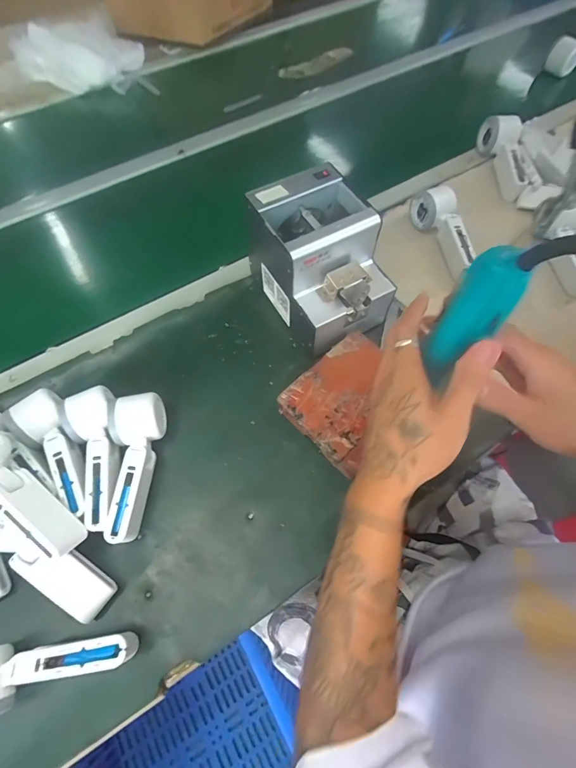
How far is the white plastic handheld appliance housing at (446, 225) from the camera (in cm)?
56.9
